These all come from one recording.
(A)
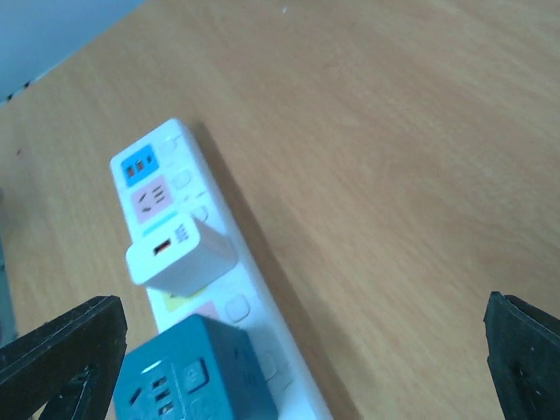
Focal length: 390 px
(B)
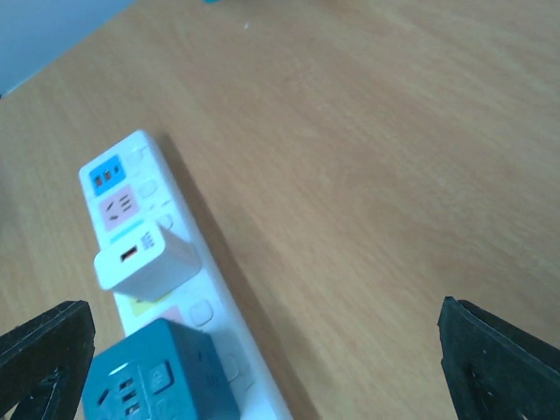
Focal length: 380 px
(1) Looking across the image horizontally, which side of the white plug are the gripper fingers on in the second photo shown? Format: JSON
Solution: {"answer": "right"}
